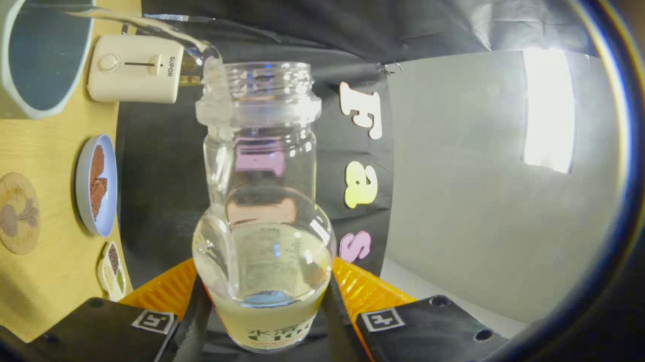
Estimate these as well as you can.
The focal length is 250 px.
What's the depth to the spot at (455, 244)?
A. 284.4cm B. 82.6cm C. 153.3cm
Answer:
C
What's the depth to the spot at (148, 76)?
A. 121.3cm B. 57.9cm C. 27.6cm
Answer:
C
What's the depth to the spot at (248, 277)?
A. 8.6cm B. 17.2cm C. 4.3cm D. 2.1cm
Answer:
A
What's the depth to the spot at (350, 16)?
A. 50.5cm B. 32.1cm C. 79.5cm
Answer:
C
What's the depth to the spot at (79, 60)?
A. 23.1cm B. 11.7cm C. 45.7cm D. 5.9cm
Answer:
D
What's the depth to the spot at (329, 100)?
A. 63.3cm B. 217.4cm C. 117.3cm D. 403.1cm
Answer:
C
